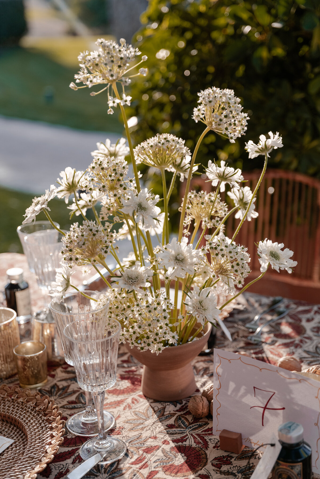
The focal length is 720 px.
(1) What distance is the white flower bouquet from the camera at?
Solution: The white flower bouquet has a depth from the camera of 31.4 inches.
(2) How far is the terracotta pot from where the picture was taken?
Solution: The z-distance from the camera to the terracotta pot is 35.2 inches.
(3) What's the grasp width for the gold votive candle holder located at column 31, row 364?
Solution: To fit around the gold votive candle holder located at column 31, row 364, the fingers should spread 1.6 inches.
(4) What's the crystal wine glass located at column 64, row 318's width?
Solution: The physical width of the crystal wine glass located at column 64, row 318 comes out to 2.6 inches.
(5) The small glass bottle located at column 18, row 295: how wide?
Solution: To grasp the small glass bottle located at column 18, row 295, the gripper must open about 1.4 inches.
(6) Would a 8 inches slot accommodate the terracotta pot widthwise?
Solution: Yes
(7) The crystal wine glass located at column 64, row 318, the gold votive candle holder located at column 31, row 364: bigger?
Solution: When sizing up the crystal wine glass located at column 64, row 318 and the gold votive candle holder located at column 31, row 364, the larger one is the crystal wine glass.
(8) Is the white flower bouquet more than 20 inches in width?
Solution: No
